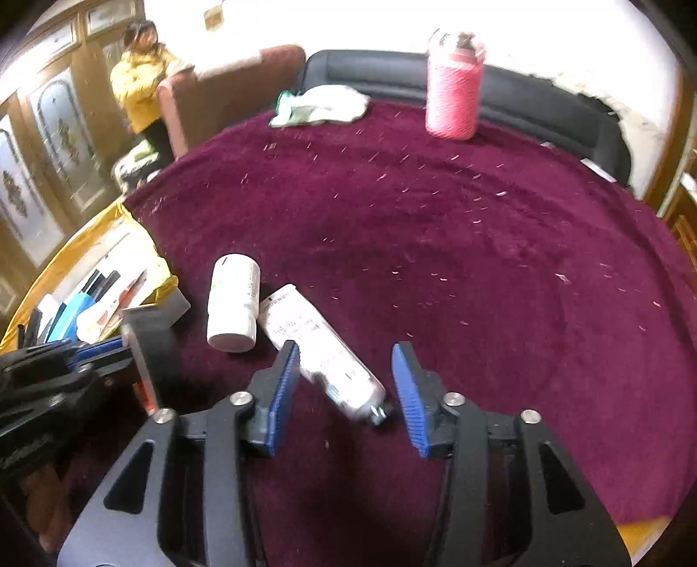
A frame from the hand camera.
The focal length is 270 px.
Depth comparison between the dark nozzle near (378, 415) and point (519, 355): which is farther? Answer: I'd go with point (519, 355).
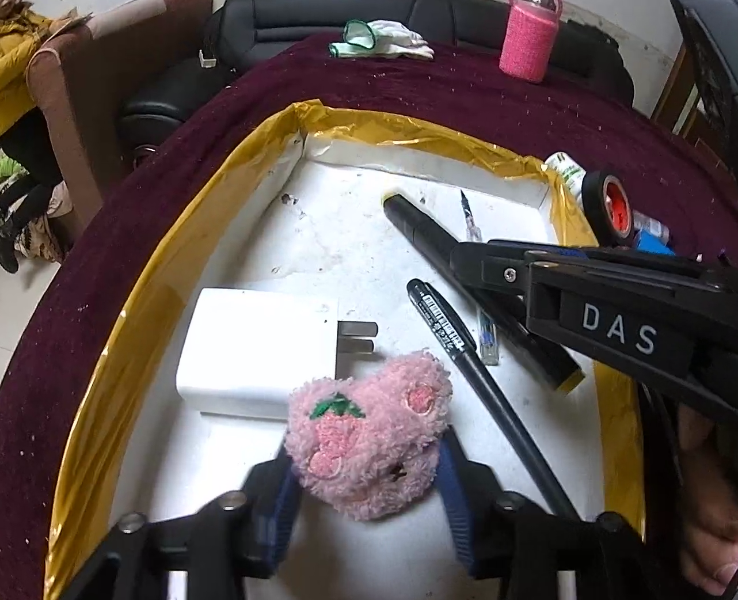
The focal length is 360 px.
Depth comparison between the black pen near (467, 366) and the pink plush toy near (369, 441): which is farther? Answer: I'd go with the black pen.
